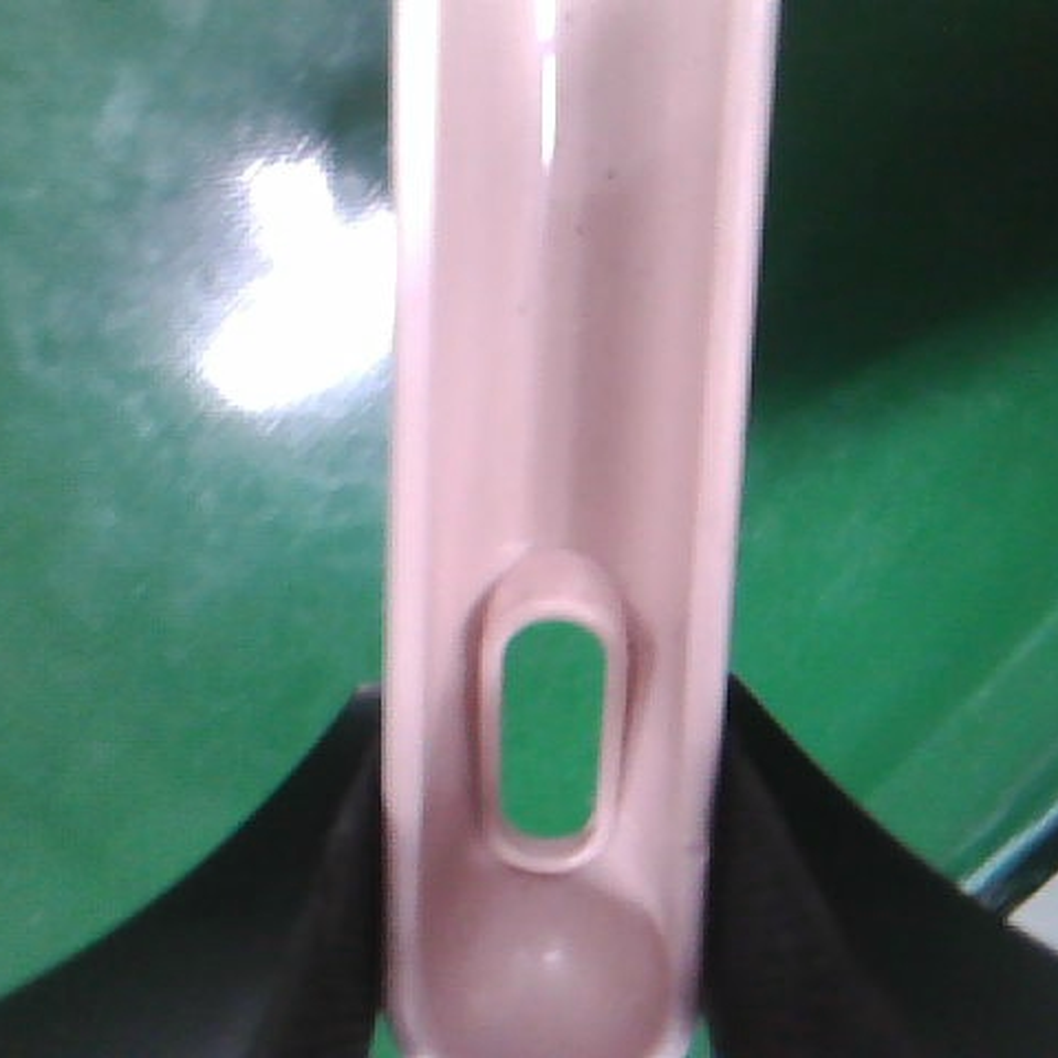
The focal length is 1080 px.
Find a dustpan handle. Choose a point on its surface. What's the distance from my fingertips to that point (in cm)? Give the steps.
Where the fingertips would meet: pixel (545, 754), depth ≈ 12.0 cm
Dustpan handle: pixel (574, 397), depth ≈ 11.4 cm
Ahead = object depth - fingertip depth = 11.4 - 12.0 = -0.6 cm
Right of the fingertips ≈ 0.3 cm
Down from the fingertips ≈ -3.9 cm
Distance = √(ahead² + right² + down²) = √((-0.6)² + 0.3² + (-3.9)²) = 4.0 cm
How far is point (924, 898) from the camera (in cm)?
7.6
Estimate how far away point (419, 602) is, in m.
0.099
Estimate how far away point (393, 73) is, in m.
0.160
